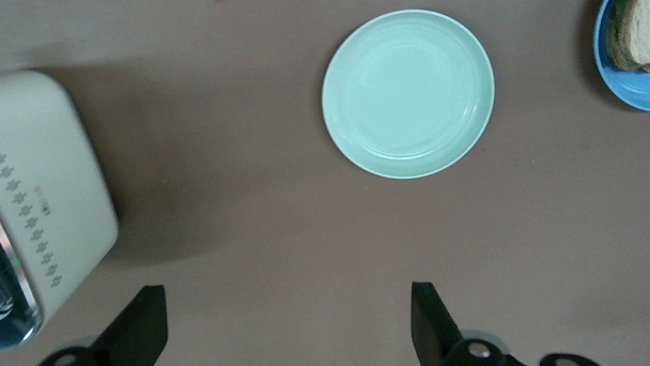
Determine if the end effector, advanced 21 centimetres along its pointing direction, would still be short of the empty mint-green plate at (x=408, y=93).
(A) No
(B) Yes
B
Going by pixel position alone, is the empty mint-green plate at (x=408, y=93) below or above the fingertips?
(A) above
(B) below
A
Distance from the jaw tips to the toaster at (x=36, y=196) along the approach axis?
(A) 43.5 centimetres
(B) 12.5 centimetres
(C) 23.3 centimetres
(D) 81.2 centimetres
C
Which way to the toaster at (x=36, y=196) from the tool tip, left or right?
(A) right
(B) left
B
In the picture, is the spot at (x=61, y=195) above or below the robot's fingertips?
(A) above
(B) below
A
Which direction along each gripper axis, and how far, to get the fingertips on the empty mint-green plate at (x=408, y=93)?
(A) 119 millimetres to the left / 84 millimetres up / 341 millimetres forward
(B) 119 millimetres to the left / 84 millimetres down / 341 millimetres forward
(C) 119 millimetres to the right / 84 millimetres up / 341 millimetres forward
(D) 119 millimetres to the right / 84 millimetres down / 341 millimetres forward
C
